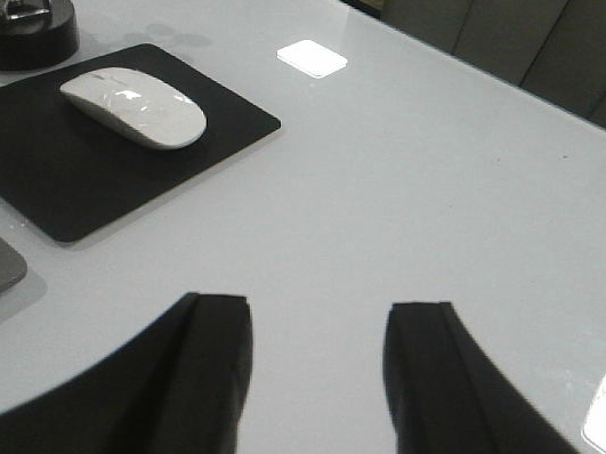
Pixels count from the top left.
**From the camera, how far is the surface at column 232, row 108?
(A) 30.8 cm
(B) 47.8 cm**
(B) 47.8 cm

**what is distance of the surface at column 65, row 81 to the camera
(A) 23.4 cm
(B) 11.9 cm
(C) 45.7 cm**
(C) 45.7 cm

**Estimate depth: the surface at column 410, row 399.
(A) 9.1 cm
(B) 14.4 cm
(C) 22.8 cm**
(A) 9.1 cm

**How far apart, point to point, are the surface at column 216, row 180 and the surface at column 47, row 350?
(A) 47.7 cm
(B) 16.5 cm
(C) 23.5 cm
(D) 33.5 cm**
(B) 16.5 cm

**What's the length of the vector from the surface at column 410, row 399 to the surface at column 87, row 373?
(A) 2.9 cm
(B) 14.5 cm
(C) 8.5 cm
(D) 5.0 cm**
(D) 5.0 cm

